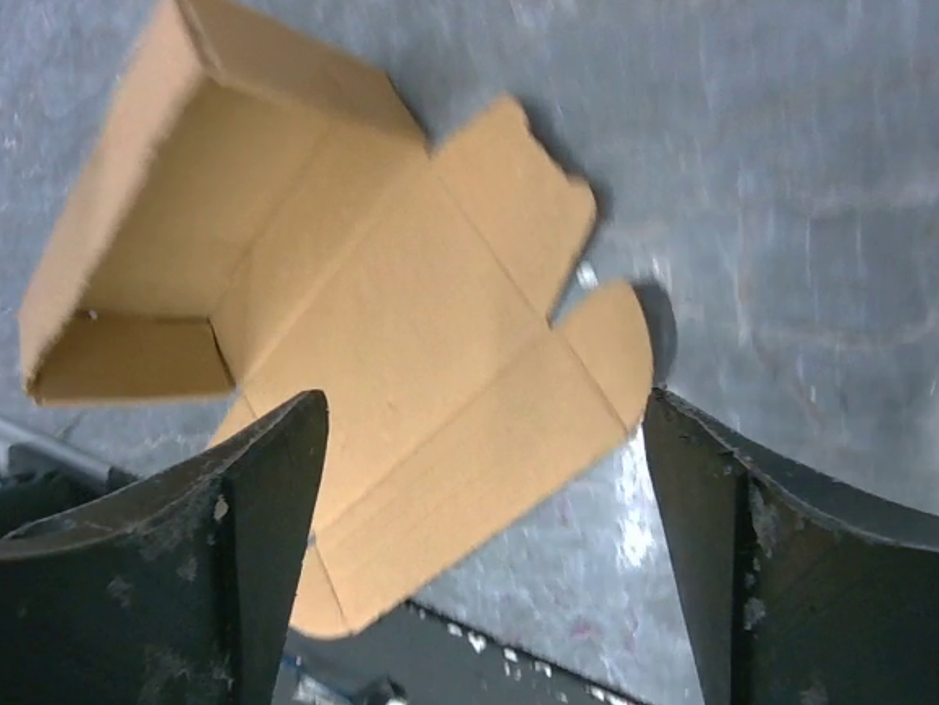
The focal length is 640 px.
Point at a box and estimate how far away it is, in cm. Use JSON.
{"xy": [266, 240], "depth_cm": 32.4}
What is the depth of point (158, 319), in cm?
33.4
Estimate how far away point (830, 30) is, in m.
0.181
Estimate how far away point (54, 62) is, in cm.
44.7
